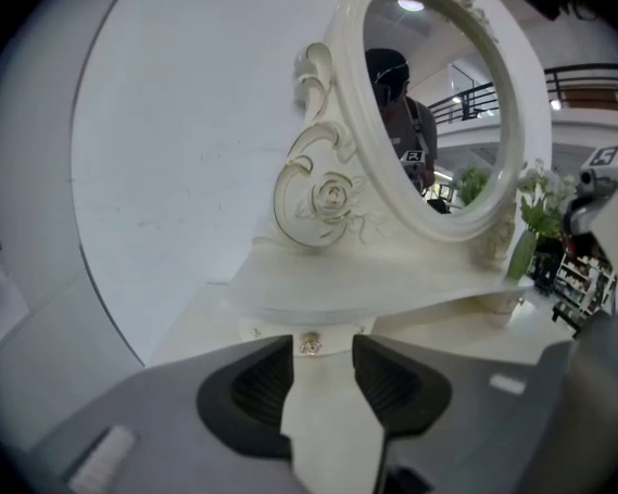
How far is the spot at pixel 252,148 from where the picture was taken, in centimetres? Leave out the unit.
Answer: 23.7
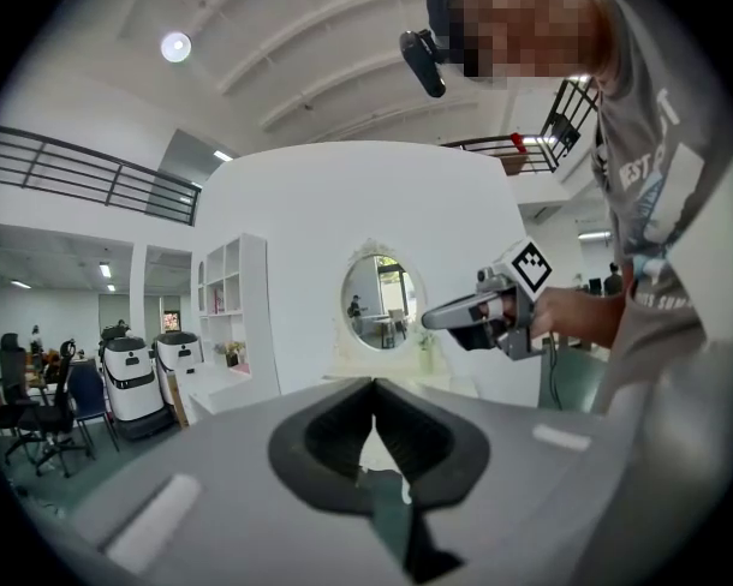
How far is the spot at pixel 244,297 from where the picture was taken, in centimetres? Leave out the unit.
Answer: 126.8
